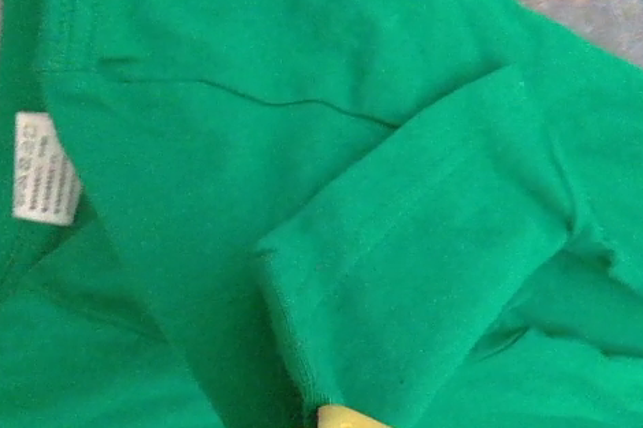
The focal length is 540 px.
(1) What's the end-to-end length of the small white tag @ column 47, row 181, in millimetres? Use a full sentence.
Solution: At its longest, the small white tag @ column 47, row 181 measures roughly 32 millimetres.
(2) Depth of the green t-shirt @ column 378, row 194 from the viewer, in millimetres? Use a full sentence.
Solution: The distance between the lens and the green t-shirt @ column 378, row 194 is 200 millimetres.
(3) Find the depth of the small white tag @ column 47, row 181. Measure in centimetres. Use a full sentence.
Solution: The small white tag @ column 47, row 181 sits 16.2 centimetres from the camera.
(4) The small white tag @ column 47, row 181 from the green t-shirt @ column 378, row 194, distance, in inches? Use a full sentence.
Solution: The small white tag @ column 47, row 181 and the green t-shirt @ column 378, row 194 sit about 4.4 inches from each other.
